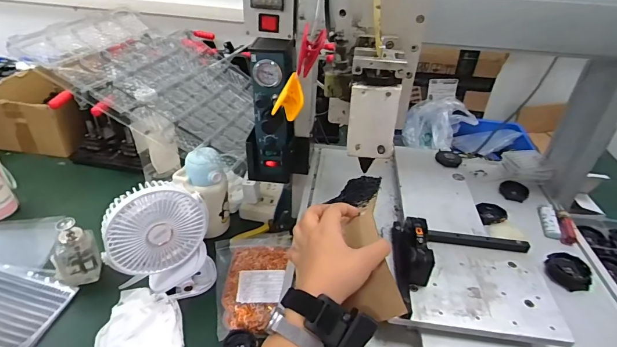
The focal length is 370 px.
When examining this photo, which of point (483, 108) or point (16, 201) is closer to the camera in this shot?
point (16, 201)

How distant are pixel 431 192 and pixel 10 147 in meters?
1.040

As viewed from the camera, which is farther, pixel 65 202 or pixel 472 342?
pixel 65 202

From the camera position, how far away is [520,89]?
902 millimetres

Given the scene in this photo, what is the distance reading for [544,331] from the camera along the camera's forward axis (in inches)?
15.85

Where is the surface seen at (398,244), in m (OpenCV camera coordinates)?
(0.118, 0.093, 0.486)

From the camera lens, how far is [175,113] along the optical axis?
28.48 inches

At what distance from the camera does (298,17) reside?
539 mm

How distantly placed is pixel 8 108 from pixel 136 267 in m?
0.603

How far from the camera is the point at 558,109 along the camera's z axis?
88.0 cm

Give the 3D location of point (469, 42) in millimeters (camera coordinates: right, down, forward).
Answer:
(406, -333, 926)

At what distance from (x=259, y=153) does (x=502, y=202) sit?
431mm

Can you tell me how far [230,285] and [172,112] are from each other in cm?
35.2

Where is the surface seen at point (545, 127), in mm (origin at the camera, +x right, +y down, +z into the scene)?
(620, -121, 960)

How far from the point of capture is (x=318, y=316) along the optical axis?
339 mm

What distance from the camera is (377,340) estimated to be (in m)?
0.430

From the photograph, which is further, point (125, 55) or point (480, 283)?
point (125, 55)

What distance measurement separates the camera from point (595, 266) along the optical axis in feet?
1.733

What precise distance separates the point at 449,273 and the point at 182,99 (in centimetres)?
59.9

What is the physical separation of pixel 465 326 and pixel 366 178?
0.747 ft

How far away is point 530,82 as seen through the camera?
863mm

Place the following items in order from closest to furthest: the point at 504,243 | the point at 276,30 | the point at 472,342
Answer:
the point at 472,342 → the point at 504,243 → the point at 276,30

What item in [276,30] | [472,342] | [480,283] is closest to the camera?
[472,342]
